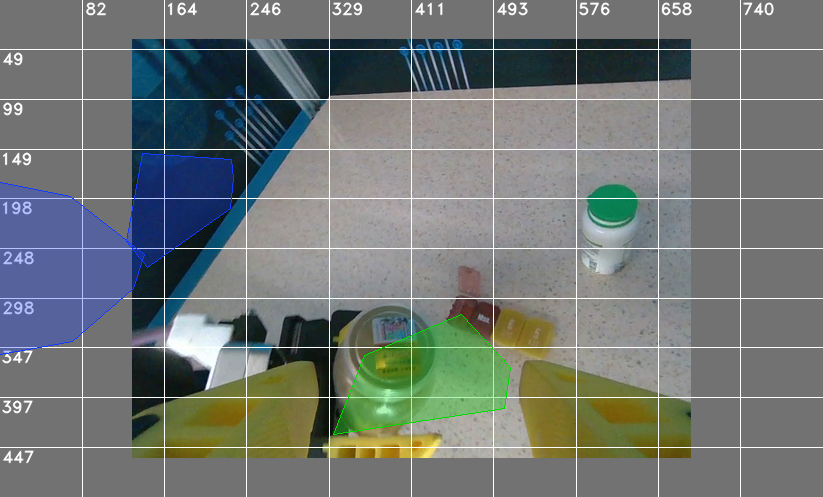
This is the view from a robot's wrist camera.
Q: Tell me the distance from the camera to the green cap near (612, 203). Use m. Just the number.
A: 0.311
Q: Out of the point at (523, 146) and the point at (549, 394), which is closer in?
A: point at (549, 394)
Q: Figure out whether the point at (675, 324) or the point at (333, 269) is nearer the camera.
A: point at (675, 324)
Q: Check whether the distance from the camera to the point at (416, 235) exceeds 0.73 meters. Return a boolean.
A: False
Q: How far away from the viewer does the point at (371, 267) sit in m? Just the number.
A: 0.518
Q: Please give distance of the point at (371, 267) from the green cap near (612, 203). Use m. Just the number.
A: 0.328
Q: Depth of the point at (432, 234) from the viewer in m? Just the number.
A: 0.506
